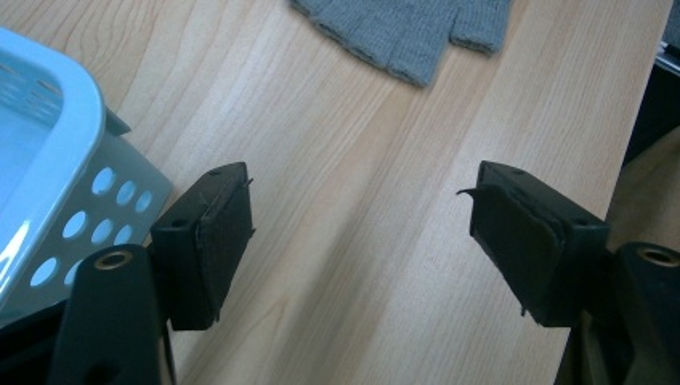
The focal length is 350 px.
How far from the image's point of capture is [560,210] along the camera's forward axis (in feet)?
0.246

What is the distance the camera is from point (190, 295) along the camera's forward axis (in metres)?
0.074

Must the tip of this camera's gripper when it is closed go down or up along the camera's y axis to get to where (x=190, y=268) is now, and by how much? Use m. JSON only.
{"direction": "down", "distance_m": 0.021}

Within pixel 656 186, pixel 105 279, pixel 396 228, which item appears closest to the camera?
pixel 105 279

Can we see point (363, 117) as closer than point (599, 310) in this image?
No

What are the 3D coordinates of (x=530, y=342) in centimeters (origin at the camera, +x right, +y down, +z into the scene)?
(8.8, 6.9, 16.0)

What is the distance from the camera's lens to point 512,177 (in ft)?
0.303

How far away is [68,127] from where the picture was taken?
8.2 cm

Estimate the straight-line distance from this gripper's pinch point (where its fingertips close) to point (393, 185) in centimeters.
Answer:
6.8

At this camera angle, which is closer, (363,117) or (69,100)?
(69,100)

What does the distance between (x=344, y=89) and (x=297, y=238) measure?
0.268 ft

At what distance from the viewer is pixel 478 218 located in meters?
0.105

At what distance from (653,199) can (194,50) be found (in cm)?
28.9

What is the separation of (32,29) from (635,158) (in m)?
0.385

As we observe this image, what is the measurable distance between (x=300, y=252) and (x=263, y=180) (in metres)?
0.039

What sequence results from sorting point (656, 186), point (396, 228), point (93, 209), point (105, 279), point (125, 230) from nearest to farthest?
point (105, 279) → point (93, 209) → point (125, 230) → point (396, 228) → point (656, 186)

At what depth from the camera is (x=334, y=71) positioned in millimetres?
185

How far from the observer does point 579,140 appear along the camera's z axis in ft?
0.618

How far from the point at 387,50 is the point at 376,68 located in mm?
11

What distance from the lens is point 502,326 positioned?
0.161 m

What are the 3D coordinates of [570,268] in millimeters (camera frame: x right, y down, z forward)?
(48, 16, 71)

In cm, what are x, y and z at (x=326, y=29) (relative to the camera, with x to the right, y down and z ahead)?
(-0.7, -8.7, 18.6)

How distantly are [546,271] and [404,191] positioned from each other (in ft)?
0.328

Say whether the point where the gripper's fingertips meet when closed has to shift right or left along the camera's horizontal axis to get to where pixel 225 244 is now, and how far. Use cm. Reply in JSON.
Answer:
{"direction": "left", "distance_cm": 3.3}

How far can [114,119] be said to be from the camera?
0.100 metres

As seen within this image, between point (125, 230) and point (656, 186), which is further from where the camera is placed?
point (656, 186)

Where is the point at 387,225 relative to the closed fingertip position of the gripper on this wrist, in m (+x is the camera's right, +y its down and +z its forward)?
(0.018, 0.020, 0.060)
